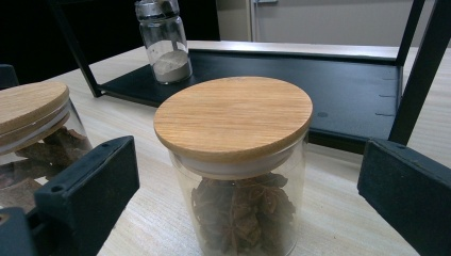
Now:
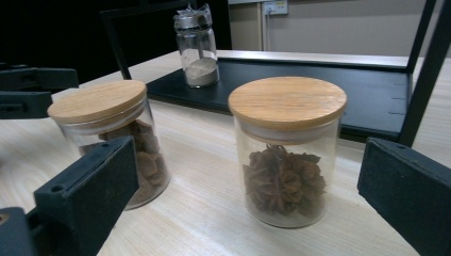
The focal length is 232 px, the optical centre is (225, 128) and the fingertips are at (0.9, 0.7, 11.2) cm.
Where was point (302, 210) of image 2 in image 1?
[265, 247]
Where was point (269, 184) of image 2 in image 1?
[215, 223]
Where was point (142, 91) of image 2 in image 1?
[56, 97]
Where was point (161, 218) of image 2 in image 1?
out of view
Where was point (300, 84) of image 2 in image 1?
[256, 88]
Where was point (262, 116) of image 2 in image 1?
[186, 142]
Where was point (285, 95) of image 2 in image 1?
[231, 106]
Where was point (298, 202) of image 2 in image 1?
[256, 241]
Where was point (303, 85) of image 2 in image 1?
[260, 90]
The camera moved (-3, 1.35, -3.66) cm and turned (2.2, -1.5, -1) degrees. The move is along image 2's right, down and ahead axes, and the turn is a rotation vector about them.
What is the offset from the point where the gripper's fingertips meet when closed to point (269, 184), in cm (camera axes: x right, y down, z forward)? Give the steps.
Match in image 1: (215, 223)
Lens distortion: small
Corrected for the turn = (215, 223) rotated by (-2.2, 1.5, 1) degrees = (219, 233)
Disparity in x = 219 - 269 = -50 px
Pixels from centre = 219 - 225 = -6 px
Depth = (focal length · move right - pixels from centre · move ahead) / disparity = (232 · (-3) - (-6) · (-3.66)) / (-50) = (-696 - 21.96) / (-50) = -717.96 / (-50) = 14.4 cm
Right of the camera = (x - centre x) · depth / focal length = (269 - 225) · 14.4 / 232 = 2.7 cm
Down from the camera = (y - centre y) · depth / focal length = (184 - 128) · 14.4 / 232 = 3.5 cm
Offset = (right, down, depth) - fingertips = (2.7, 3.5, 14.4) - (0.9, 0.7, 11.2) = (1.8, 2.8, 3.2) cm
Is that point where the fingertips would close? no
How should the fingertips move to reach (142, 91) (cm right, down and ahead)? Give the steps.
Match in image 1: (56, 97)
Lens distortion: small
Corrected for the turn = (56, 97) rotated by (-2.2, 1.5, 1) degrees = (66, 104)
Disparity in x = 66 - 142 = -76 px
Pixels from centre = 66 - 225 = -159 px
Depth = (focal length · move right - pixels from centre · move ahead) / disparity = (232 · (-3) - (-159) · (-3.66)) / (-76) = (-696 - 581.94) / (-76) = -1277.94 / (-76) = 16.8 cm
Right of the camera = (x - centre x) · depth / focal length = (142 - 225) · 16.8 / 232 = -6.0 cm
Down from the camera = (y - centre y) · depth / focal length = (91 - 128) · 16.8 / 232 = -2.7 cm
Offset = (right, down, depth) - fingertips = (-6.0, -2.7, 16.8) - (0.9, 0.7, 11.2) = (-6.9, -3.4, 5.6) cm
Is that point where the fingertips would close? no
